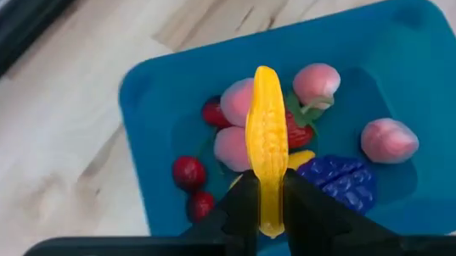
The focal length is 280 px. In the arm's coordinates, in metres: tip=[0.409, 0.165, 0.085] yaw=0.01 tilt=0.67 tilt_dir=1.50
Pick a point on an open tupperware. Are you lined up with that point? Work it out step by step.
Open tupperware: at (444, 123)
Going straight down, the gripper lands at: (268, 182)
Gap right in the image ≈ 0.121 m
Gap up in the image ≈ 0.045 m
Image right, in the arm's axes = (cos(yaw), sin(yaw)) = (cos(0.01), sin(0.01)) = (1.000, 0.010)
Image up, in the arm's axes = (-sin(yaw), cos(yaw)) = (-0.010, 1.000)
Move = gap right * image right + gap up * image up = 0.121 * (1.000, 0.010) + 0.045 * (-0.010, 1.000) = (0.121, 0.046) m
New position = tip + move = (0.409, 0.165) + (0.121, 0.046) = (0.530, 0.211) m
Length of the move = sqrt(0.121^2 + 0.046^2) = 0.129 m
Lined up (within 0.02 m)? 0.129 >= 0.02, so no
